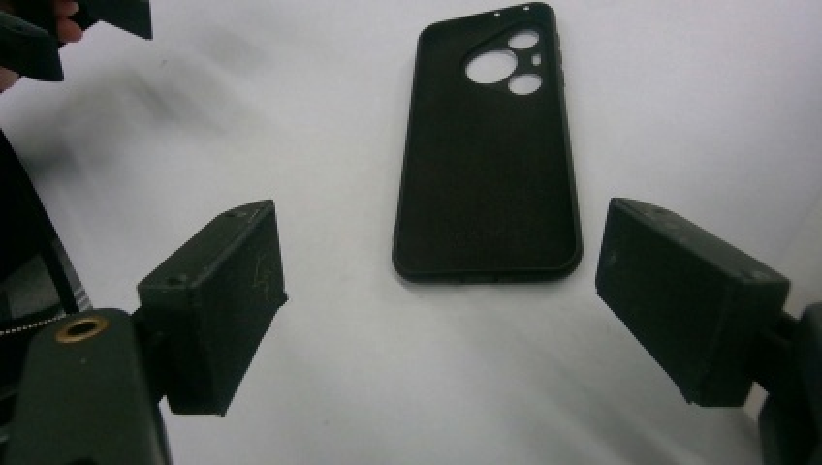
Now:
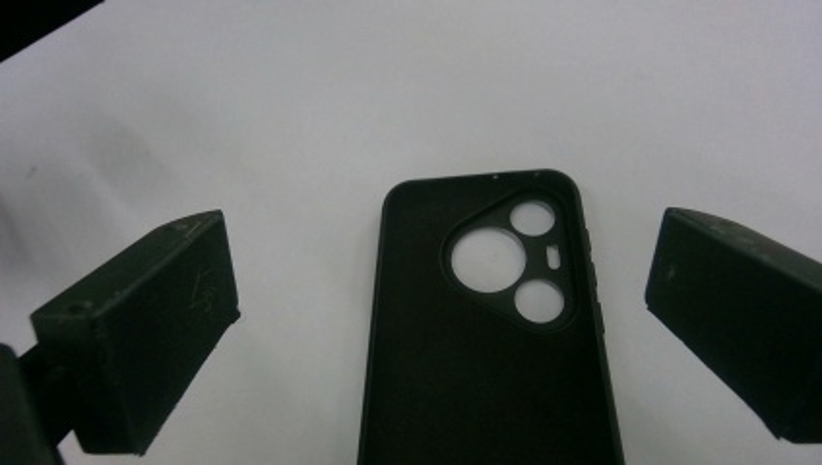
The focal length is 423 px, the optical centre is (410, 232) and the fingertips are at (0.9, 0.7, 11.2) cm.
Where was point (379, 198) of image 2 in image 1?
[414, 38]
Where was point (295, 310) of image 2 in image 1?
[358, 112]
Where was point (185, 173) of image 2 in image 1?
[275, 51]
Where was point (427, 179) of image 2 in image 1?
[448, 20]
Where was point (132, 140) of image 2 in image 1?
[234, 37]
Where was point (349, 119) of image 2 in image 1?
out of view
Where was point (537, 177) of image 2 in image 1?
[527, 10]
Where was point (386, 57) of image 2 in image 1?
out of view
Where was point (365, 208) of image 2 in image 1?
[405, 50]
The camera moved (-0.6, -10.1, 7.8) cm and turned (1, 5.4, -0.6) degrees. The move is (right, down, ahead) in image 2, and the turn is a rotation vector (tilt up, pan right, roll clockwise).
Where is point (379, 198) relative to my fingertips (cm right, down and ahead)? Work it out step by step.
Match in image 1: (414, 38)
Lens distortion: small
Corrected for the turn = (414, 38) rotated by (-1, -5.4, 0.6) degrees = (376, 46)
Parallax in y = 46 - 198 = -152 px
Pixels from centre = 46 - 232 = -186 px
Depth = (focal length × move down - pixels from centre × move ahead) / parallax = (423 × (-10.1) - (-186) × 7.8) / (-152) = (-4272.3 - (-1450.8)) / (-152) = -2821.5 / (-152) = 18.6 cm
Right of the camera = (x - centre x) × depth / focal length = (379 - 410) × 18.6 / 423 = -1.4 cm
Down from the camera = (y - centre y) × depth / focal length = (198 - 232) × 18.6 / 423 = -1.5 cm
From the fingertips = (right, down, depth) - fingertips = (-1.4, -1.5, 18.6) - (0.9, 0.7, 11.2) = (-2.3, -2.2, 7.4) cm
Between the fingers? no
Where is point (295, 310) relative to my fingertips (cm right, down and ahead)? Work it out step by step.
Match in image 1: (358, 112)
Lens distortion: small
Corrected for the turn = (358, 112) rotated by (-1, -5.4, 0.6) degrees = (319, 117)
Parallax in y = 117 - 310 = -193 px
Pixels from centre = 117 - 232 = -115 px
Depth = (focal length × move down - pixels from centre × move ahead) / parallax = (423 × (-10.1) - (-115) × 7.8) / (-193) = (-4272.3 - (-897)) / (-193) = -3375.3 / (-193) = 17.5 cm
Right of the camera = (x - centre x) × depth / focal length = (295 - 410) × 17.5 / 423 = -4.8 cm
Down from the camera = (y - centre y) × depth / focal length = (310 - 232) × 17.5 / 423 = 3.2 cm
From the fingertips = (right, down, depth) - fingertips = (-4.8, 3.2, 17.5) - (0.9, 0.7, 11.2) = (-5.7, 2.5, 6.3) cm
Between the fingers? no
